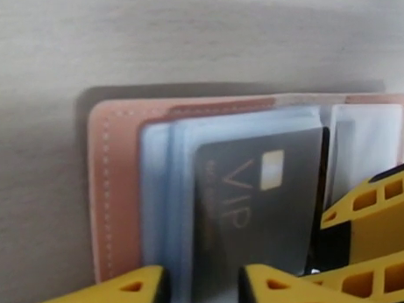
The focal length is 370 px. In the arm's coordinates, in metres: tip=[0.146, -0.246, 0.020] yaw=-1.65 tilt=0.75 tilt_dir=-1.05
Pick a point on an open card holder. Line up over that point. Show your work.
Open card holder: at (111, 182)
Going straight down, the gripper lands at: (194, 282)
Gap right in the picture ≈ -0.019 m
Gap up in the picture ≈ 0.031 m
Picture right, in the arm's axes = (cos(yaw), sin(yaw)) = (cos(-1.65), sin(-1.65)) = (-0.079, -0.997)
Picture up, in the arm's axes = (-sin(yaw), cos(yaw)) = (0.997, -0.079)
Move = gap right × picture right + gap up × picture up = -0.019 × (-0.079, -0.997) + 0.031 × (0.997, -0.079) = (0.032, 0.016) m
New position = tip + move = (0.146, -0.246) + (0.032, 0.016) = (0.178, -0.230) m
Length of the move = √(0.032² + 0.016²) = 0.036 m
Lined up already (within 0.02 m)? 0.036 ≥ 0.02, so no
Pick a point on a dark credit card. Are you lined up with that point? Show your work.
Dark credit card: at (259, 216)
Going straight down, the gripper lands at: (194, 282)
Gap right in the picture ≈ 0.022 m
Gap up in the picture ≈ 0.015 m
Picture right, in the arm's axes = (cos(yaw), sin(yaw)) = (cos(-1.65), sin(-1.65)) = (-0.079, -0.997)
Picture up, in the arm's axes = (-sin(yaw), cos(yaw)) = (0.997, -0.079)
Move = gap right × picture right + gap up × picture up = 0.022 × (-0.079, -0.997) + 0.015 × (0.997, -0.079) = (0.013, -0.023) m
New position = tip + move = (0.146, -0.246) + (0.013, -0.023) = (0.159, -0.269) m
Length of the move = √(0.013² + (-0.023)²) = 0.026 m
Lined up (within 0.02 m)? 0.026 ≥ 0.02, so no
